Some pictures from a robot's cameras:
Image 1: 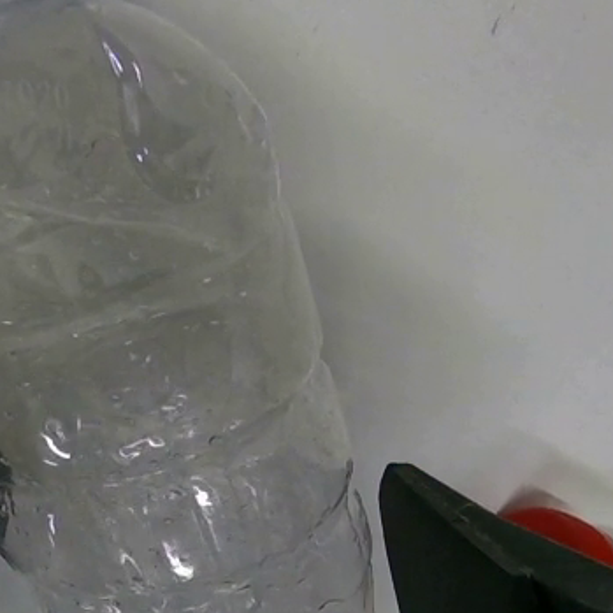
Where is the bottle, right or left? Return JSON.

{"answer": "left"}

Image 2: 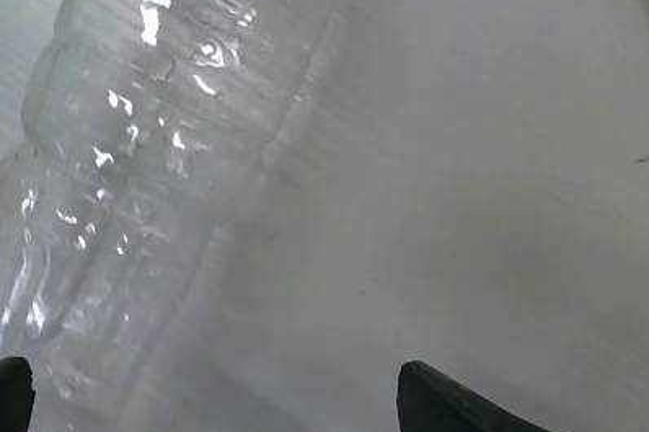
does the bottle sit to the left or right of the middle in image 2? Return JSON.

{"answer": "left"}

